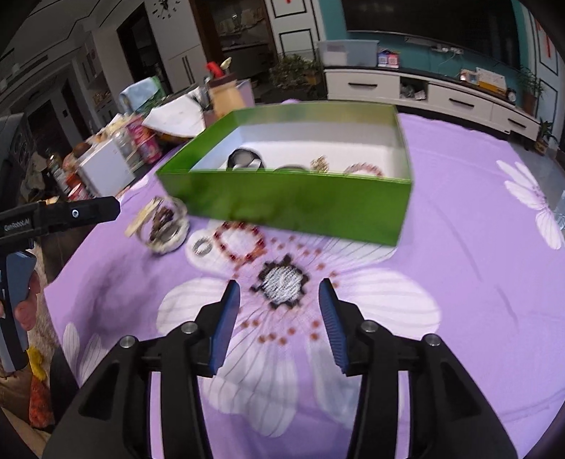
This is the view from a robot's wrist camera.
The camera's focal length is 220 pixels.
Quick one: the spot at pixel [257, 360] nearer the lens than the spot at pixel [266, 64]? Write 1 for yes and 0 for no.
1
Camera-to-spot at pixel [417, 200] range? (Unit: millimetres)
~224 mm
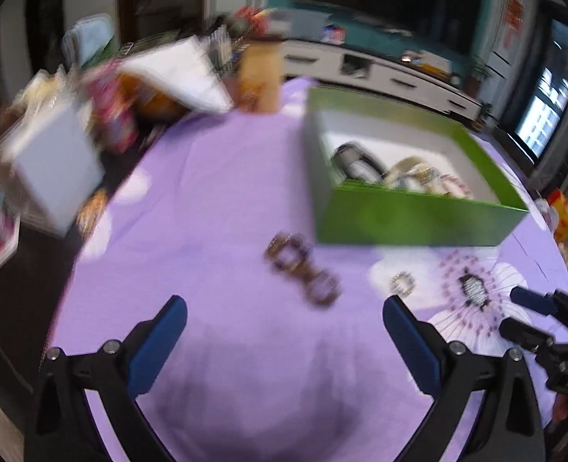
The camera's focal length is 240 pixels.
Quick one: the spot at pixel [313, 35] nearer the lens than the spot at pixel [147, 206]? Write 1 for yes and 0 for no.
0
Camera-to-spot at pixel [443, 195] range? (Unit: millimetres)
~164 mm
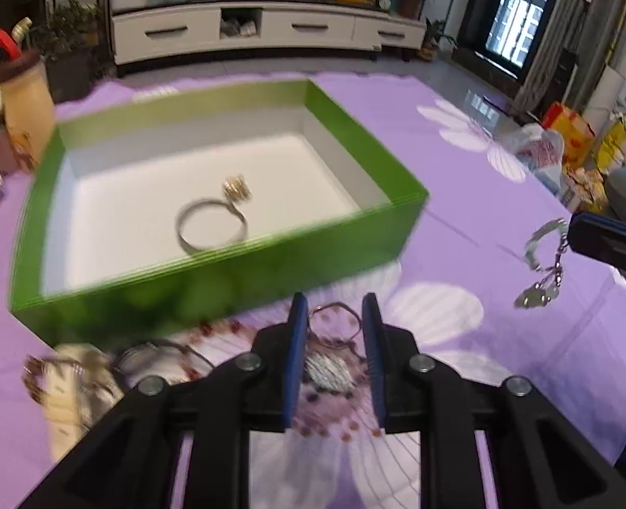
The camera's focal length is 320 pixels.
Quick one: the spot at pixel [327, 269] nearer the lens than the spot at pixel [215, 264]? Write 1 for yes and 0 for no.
0
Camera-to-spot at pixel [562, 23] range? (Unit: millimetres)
~1207 mm
